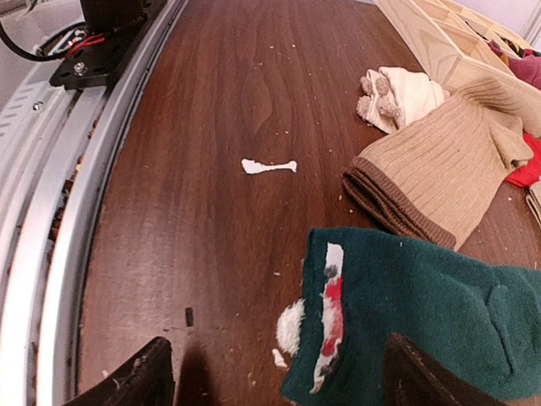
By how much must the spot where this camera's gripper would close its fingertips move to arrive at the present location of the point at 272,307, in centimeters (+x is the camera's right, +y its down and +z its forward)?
(-0.2, -0.7, 3.1)

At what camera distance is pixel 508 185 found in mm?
185

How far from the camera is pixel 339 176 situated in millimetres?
167

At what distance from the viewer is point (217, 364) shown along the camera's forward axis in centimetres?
10.7

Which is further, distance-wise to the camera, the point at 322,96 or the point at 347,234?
the point at 322,96

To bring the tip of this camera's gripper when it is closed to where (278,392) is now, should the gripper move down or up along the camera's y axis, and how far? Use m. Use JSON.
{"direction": "down", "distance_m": 0.026}

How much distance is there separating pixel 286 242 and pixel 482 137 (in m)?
0.185

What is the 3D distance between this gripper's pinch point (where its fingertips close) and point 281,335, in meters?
0.013

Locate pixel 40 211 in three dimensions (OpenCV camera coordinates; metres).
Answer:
(-0.137, 0.006, 0.130)

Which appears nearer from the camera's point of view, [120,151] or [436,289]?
[436,289]

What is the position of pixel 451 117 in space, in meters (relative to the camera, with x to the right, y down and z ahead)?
(0.135, -0.063, 0.184)

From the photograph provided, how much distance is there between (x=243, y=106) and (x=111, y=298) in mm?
145

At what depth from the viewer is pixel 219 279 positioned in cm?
12.7

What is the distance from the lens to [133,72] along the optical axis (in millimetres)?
200

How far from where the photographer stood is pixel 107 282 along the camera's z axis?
0.388 feet

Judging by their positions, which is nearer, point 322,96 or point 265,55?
point 322,96

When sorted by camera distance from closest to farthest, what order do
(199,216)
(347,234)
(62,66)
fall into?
(347,234) < (199,216) < (62,66)

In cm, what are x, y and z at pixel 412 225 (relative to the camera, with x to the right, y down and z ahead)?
(7.0, 1.2, 13.4)

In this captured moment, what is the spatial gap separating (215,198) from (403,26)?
326mm

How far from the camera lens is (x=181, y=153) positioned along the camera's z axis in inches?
6.42

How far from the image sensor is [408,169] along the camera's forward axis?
0.521ft

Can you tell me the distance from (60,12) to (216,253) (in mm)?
447

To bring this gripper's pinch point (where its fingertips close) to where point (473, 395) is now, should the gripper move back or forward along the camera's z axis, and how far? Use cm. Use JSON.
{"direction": "back", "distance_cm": 4.5}

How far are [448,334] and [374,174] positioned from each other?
0.088 metres

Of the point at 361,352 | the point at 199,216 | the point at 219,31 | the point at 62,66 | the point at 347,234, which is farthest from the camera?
the point at 219,31

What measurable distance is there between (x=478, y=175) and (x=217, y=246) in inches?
7.11

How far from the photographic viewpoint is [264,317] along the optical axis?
12.0cm
